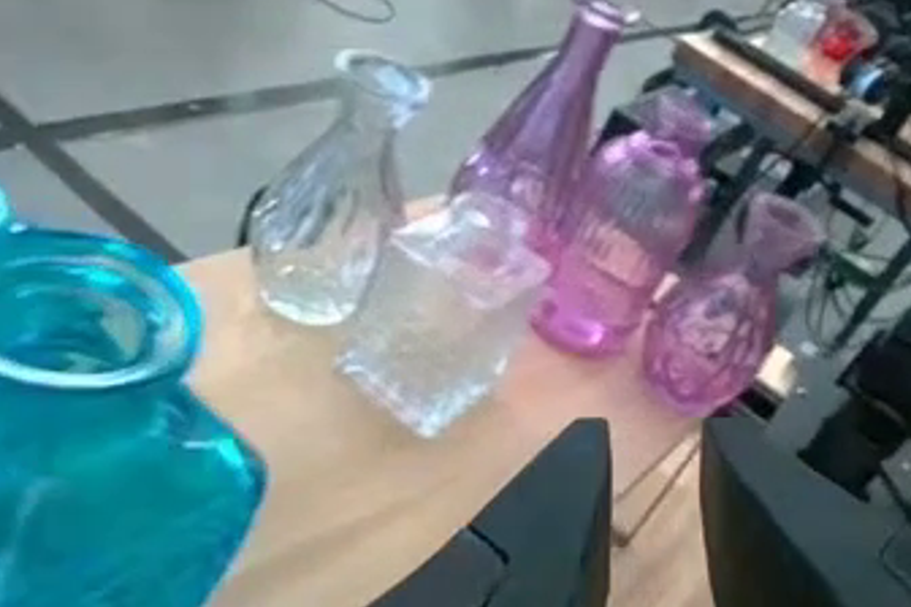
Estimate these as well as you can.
[request] Can the hand, opened 70 millimetres, get around the tall pink vase seen at (638, 204)?
[reply] yep
[request] Measure the tall pink vase seen at (638, 204) for me, longest side. I need it in millimetres.
[reply] I make the tall pink vase seen at (638, 204) about 113 millimetres.
[request] depth of the big teal vase seen at (23, 486)
I need it in millimetres.
[reply] The depth is 156 millimetres.
[request] Length of the straight line joining the ribbed pink vase seen at (717, 323) and the big teal vase seen at (23, 486)? I need it in millimetres.
[reply] approx 310 millimetres
